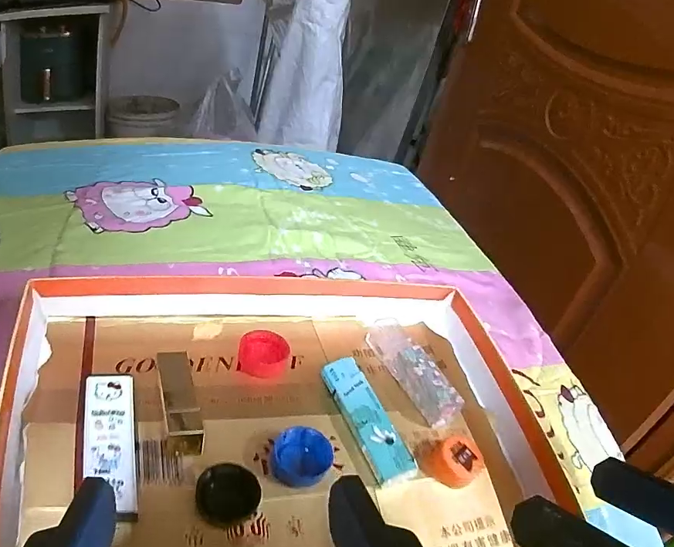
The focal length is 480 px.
**Question:** Is the gap between the camera and point <63, 165> smaller than 9 in? True or false?
**Answer:** False.

**Question:** In this picture, how far from the camera is point <131, 387>? (in inches) Just the number.
**Answer:** 8.5

**Question:** From this vantage point, how far off is point <276, 59>? (in inches) Just the number.
**Answer:** 55.4

**Question:** How far does point <158, 65> lie from the point of view of this shot? (in inches) Just the number.
**Answer:** 68.6

**Question:** So how far away from us is point <435, 491> in this picture? (in inches) Just the number.
**Answer:** 9.4

**Question:** For my depth test, please say which of point <61, 188> and point <463, 174> is the farther object.
**Answer:** point <463, 174>

**Question:** Give the 3D distance separating point <276, 59> and point <131, 387>. (in inches) Just the number.
**Answer:** 55.4

